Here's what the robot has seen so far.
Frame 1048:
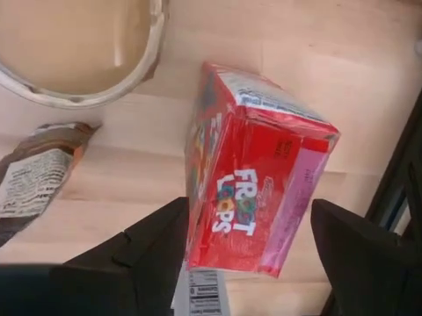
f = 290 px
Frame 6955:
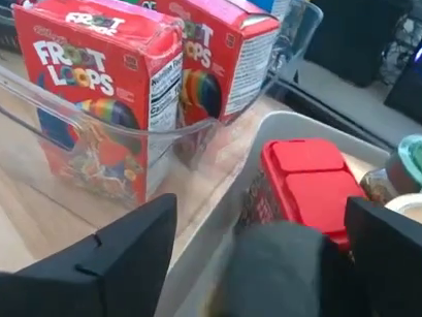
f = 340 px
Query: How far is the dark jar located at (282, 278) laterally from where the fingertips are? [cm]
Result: Right 0.2 centimetres
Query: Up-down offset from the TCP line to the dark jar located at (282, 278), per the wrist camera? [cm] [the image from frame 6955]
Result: Down 1.2 centimetres
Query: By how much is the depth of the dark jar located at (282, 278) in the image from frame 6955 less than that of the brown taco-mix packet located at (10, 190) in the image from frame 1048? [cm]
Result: 4.8 centimetres
